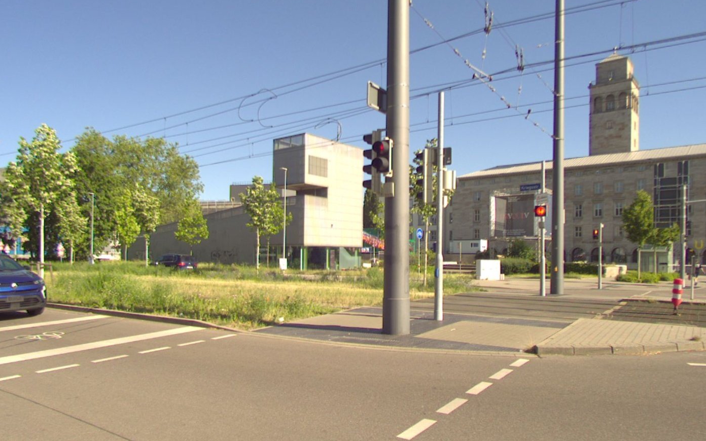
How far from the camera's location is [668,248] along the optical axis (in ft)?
159

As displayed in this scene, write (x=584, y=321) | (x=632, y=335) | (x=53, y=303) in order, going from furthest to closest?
(x=53, y=303) > (x=584, y=321) > (x=632, y=335)

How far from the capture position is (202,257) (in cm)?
5975

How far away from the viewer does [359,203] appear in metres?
56.8

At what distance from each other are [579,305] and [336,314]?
277 inches

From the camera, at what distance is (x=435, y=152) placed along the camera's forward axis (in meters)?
10.4

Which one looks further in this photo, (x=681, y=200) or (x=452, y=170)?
(x=681, y=200)

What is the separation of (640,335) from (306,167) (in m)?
44.0

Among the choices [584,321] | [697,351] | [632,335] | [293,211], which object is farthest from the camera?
[293,211]

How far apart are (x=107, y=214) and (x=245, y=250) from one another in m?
27.3

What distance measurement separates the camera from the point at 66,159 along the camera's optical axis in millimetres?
18250

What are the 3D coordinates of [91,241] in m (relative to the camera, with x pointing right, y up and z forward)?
(-31.49, -2.38, 59.66)

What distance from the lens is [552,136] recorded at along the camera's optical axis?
1900 cm

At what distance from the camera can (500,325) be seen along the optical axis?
942 cm

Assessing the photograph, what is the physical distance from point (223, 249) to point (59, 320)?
46731 millimetres

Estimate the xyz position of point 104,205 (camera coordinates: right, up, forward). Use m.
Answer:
(-34.29, 2.02, 68.55)

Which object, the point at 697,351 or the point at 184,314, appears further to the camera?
the point at 184,314

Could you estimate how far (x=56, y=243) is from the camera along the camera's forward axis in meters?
67.9

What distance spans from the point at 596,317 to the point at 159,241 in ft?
206

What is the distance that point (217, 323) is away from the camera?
9.87 metres

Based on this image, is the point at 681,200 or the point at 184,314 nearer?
the point at 184,314

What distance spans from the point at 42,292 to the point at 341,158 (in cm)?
4396

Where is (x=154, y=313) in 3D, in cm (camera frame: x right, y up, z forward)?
(-458, -208, 1139)
